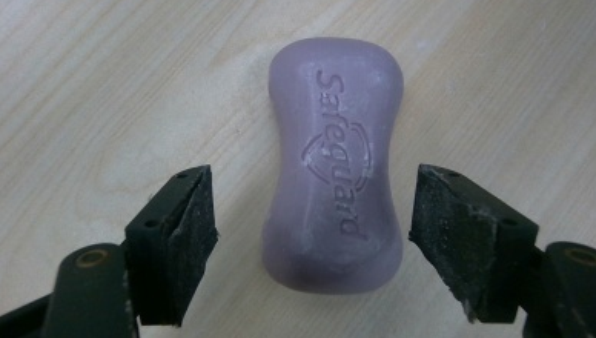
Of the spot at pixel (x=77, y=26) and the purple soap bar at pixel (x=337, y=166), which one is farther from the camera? My answer is the spot at pixel (x=77, y=26).
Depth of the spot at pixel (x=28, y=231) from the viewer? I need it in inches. About 5.1 in from the camera.
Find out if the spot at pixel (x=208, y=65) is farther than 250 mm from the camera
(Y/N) N
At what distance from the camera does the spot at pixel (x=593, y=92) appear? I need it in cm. Close to 15.8 cm.
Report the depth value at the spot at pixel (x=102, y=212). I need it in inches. I'd estimate 5.3 in.
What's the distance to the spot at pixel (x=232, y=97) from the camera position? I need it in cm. Approximately 14.3 cm.
